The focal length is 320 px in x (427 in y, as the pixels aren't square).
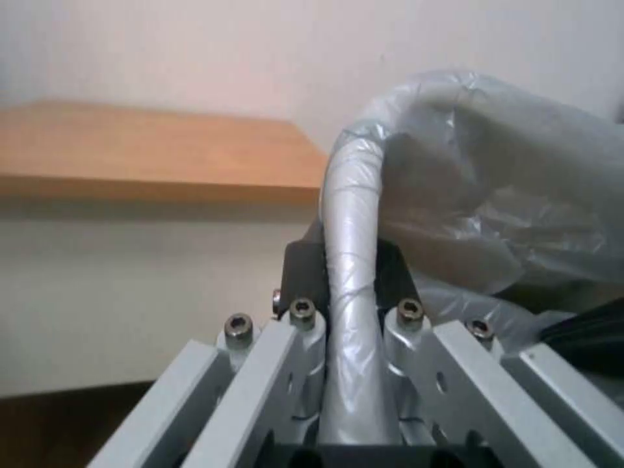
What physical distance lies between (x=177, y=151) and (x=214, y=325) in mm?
137

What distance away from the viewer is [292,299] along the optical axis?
0.104 metres

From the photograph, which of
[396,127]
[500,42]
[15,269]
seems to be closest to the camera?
[396,127]

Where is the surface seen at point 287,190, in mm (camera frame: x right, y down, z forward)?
(-21, -26, 263)

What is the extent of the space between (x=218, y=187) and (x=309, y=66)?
0.378 meters

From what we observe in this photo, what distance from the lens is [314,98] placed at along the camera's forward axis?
0.581 metres

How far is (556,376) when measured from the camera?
73 mm

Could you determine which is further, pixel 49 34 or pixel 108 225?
pixel 49 34

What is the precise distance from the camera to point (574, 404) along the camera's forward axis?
67 mm

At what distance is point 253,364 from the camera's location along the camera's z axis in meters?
0.076

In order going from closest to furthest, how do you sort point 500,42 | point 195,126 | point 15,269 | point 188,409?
point 188,409, point 15,269, point 195,126, point 500,42

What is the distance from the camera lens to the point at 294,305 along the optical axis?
0.322 feet

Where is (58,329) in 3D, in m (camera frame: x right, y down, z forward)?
(-0.218, 0.063, 0.266)

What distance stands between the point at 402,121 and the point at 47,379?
1.110 feet

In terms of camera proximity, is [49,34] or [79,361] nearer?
[79,361]

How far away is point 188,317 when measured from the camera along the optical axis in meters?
0.293

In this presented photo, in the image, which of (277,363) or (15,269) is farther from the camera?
(15,269)

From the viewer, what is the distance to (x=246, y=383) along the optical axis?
0.071 meters

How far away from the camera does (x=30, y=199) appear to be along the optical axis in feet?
0.756

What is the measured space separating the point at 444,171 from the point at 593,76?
842 millimetres

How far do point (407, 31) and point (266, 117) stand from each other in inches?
11.54

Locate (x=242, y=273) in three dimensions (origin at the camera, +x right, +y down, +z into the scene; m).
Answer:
(-0.066, 0.029, 0.294)

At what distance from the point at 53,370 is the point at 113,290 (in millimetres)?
80
